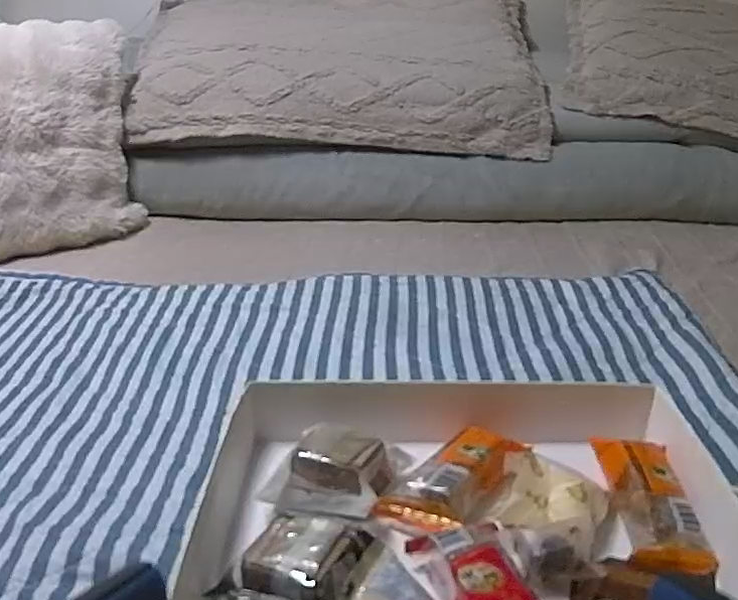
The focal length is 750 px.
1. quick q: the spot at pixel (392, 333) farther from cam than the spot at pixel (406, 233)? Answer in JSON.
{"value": false}
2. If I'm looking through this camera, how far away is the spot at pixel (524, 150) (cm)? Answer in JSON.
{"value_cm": 119.8}
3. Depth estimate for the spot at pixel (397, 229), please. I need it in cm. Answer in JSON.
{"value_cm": 117.0}
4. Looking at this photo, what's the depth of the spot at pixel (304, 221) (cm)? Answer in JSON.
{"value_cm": 120.1}
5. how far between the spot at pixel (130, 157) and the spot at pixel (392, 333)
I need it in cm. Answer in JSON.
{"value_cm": 65.9}
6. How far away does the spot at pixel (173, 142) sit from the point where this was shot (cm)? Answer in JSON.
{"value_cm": 117.9}
